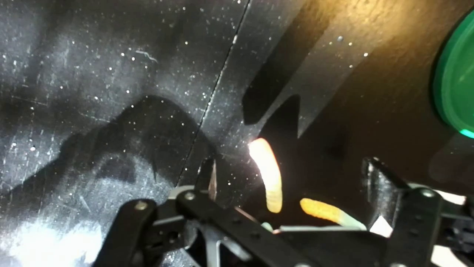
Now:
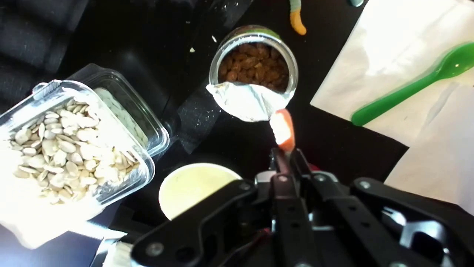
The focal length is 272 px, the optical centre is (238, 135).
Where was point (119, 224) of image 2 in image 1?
out of view
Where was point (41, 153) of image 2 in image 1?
out of view
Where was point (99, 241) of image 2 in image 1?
out of view
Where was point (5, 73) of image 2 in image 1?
out of view
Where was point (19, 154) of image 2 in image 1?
out of view
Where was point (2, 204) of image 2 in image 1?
out of view
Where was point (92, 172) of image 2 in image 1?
out of view
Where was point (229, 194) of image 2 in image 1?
on the gripper
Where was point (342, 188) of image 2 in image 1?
on the gripper
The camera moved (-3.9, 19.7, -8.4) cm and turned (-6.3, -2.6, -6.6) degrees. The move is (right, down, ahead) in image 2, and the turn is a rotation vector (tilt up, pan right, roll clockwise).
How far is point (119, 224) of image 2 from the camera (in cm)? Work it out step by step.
In image 1: out of view, so can't triangulate
Depth ≈ 39.6 cm
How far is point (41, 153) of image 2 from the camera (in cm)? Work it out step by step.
In image 1: out of view, so can't triangulate
Depth ≈ 32.1 cm
